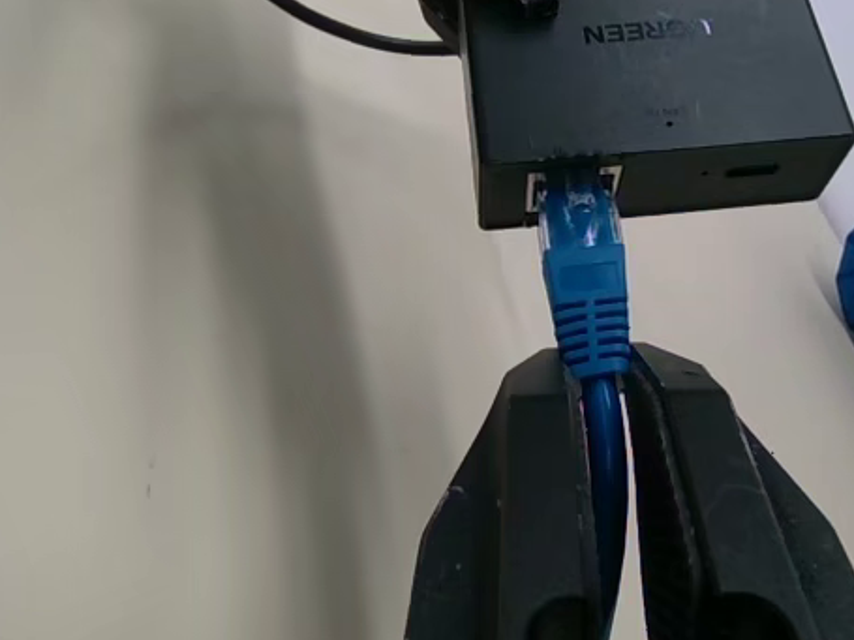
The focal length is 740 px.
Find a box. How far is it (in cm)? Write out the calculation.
Pixel: (655, 42)
Edge pixels: (468, 87), (827, 55)
Apparent size = sqrt((827 - 468)^2 + (87 - 55)^2) = 360 px
Real size: about 5.9 cm
Depth = focal length * real size / apparent size = 740 * 5.9 / 360 = 12.1 cm
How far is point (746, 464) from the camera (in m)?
0.07
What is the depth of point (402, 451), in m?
0.22
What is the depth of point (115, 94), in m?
0.23
